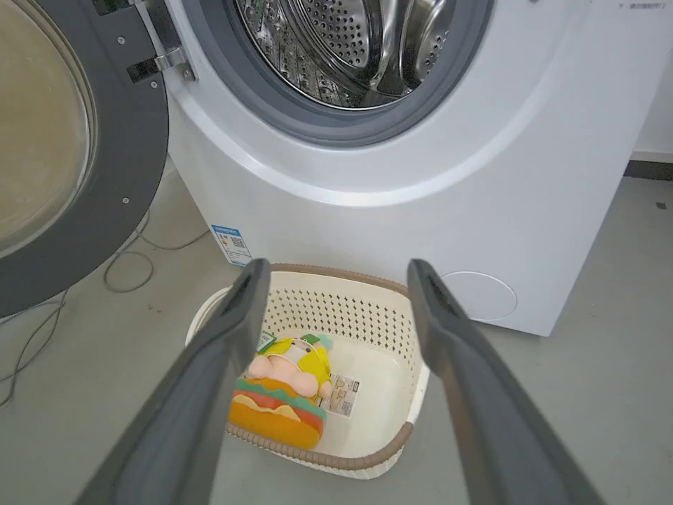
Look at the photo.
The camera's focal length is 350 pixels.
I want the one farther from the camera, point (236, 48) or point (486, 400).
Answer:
Point (236, 48).
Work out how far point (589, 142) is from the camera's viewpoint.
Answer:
Roughly 30.6 cm.
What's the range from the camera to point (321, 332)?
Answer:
Roughly 59.3 cm.
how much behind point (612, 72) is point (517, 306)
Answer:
Roughly 22.1 cm.
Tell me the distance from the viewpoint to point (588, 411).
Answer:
Roughly 45.7 cm.
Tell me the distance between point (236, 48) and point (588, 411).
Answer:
Roughly 66.9 cm.
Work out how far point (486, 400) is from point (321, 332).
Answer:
Roughly 54.0 cm.
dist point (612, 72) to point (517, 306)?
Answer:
Roughly 31.2 cm.
